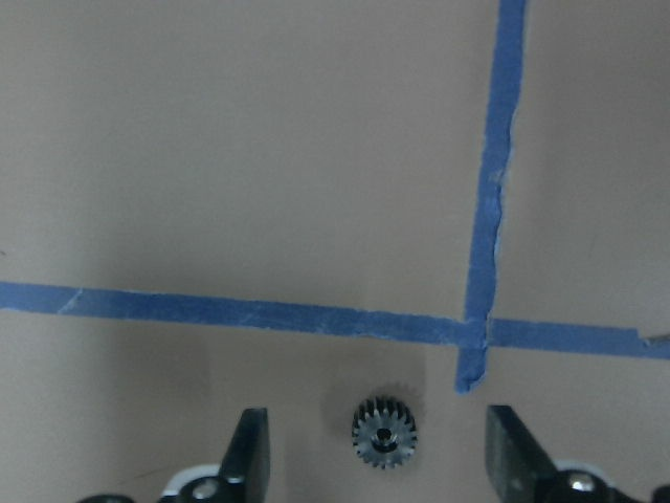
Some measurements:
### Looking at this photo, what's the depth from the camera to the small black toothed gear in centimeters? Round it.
Somewhere near 17 cm.

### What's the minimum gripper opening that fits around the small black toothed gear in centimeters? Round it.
2 cm, roughly.

